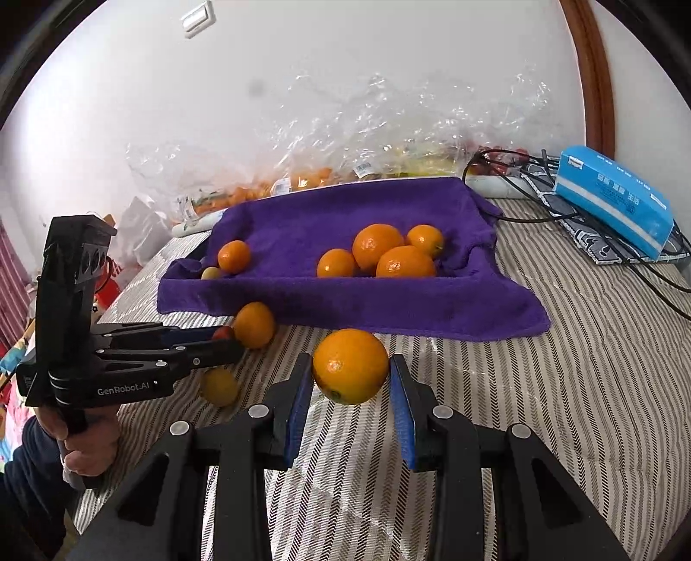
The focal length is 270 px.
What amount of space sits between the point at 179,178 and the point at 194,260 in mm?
237

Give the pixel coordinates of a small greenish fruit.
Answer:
(210, 273)

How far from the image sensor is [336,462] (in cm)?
11.9

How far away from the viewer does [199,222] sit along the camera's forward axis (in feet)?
1.505

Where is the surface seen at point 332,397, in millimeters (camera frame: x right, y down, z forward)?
(-8, 44, 106)

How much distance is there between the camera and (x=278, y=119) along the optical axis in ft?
1.447

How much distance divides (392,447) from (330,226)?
26.3 centimetres

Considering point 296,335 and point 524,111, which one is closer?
point 296,335

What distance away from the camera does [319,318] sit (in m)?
0.196

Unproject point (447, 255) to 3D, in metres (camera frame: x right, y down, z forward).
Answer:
(0.082, -0.033, 0.215)

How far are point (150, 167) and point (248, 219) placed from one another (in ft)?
0.733

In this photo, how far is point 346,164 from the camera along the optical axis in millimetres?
396

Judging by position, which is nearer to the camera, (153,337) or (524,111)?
(153,337)

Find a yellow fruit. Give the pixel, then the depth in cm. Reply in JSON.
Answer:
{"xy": [219, 386], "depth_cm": 15.4}

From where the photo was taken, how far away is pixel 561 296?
0.531ft

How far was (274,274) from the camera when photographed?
26.7 cm

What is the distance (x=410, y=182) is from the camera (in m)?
0.310

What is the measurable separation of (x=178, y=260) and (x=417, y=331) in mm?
292

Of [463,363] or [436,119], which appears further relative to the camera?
[436,119]

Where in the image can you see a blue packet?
(613, 200)
